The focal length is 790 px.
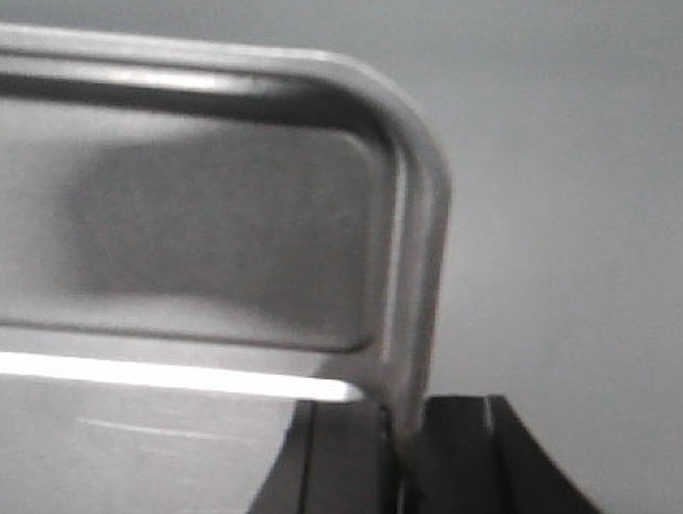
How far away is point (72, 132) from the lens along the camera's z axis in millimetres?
126

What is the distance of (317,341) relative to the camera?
5.26 inches

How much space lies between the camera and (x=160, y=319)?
0.452 feet

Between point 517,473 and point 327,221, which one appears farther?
point 327,221

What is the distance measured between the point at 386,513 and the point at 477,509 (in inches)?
0.42

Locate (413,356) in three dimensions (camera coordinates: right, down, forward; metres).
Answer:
(0.011, 0.015, 0.120)

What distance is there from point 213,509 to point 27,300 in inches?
2.07

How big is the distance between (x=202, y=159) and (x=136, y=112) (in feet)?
0.04

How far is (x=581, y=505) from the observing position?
88 mm

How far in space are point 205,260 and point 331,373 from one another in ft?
0.09

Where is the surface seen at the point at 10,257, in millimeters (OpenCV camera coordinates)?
(-55, 0, 138)

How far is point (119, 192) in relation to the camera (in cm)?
13.0

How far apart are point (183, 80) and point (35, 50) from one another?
0.066ft

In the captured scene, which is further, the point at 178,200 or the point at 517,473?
the point at 178,200

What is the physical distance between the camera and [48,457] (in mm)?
151

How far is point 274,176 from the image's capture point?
125 millimetres

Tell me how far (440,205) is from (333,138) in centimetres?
2.0

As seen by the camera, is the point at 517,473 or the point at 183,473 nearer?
the point at 517,473

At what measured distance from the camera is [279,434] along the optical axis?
0.14 m

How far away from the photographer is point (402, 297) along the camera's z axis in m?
0.12

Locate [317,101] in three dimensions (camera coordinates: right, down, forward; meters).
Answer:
(-0.003, -0.023, 0.114)
